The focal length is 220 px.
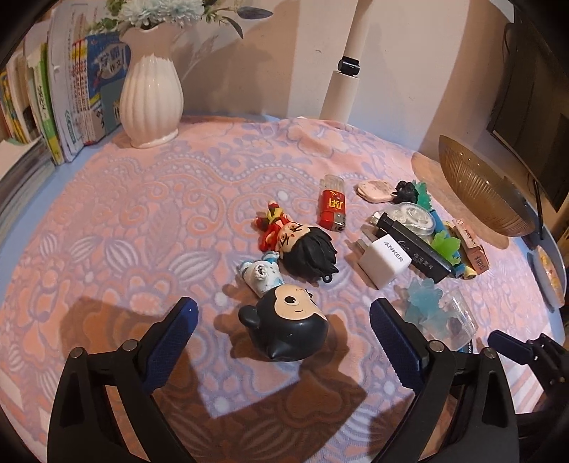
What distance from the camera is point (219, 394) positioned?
0.09 m

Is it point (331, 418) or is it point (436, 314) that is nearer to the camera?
point (331, 418)

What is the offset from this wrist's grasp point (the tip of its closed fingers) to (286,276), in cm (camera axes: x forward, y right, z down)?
(1.4, 0.3, -0.9)

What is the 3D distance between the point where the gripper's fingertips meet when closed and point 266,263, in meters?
0.02

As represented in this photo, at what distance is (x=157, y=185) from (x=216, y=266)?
0.367 ft

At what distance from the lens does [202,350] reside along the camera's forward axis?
10.2 cm

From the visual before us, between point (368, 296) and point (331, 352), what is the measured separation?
0.165ft

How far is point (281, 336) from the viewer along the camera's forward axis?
8.6cm

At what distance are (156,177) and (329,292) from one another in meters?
0.19

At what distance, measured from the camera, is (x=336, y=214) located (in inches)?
7.16

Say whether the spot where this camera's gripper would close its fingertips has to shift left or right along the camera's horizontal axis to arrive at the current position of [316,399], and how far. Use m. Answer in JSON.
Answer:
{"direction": "right", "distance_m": 0.019}

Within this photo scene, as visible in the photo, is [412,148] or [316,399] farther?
[412,148]

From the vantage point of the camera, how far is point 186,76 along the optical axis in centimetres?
30.9

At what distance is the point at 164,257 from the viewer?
134mm

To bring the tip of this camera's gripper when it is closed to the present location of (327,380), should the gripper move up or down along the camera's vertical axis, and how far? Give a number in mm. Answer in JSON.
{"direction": "down", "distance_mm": 45}

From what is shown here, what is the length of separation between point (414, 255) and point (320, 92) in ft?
1.15

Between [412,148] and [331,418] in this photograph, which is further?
[412,148]

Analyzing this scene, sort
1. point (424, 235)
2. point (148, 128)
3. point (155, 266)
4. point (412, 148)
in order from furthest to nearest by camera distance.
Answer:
point (412, 148) → point (148, 128) → point (424, 235) → point (155, 266)

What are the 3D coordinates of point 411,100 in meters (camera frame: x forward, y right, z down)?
(0.337, 0.275, -0.291)

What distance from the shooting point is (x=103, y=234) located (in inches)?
5.23

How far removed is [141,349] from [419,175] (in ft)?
1.32

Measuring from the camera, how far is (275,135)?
0.28 metres

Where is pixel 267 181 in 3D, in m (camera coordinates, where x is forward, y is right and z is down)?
(0.211, -0.014, -0.055)

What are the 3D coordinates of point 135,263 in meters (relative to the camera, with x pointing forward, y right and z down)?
(0.125, -0.100, 0.018)

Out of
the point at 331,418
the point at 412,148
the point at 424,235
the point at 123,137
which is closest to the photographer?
the point at 331,418

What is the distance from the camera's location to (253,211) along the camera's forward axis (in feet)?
0.59

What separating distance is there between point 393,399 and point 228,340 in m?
0.11
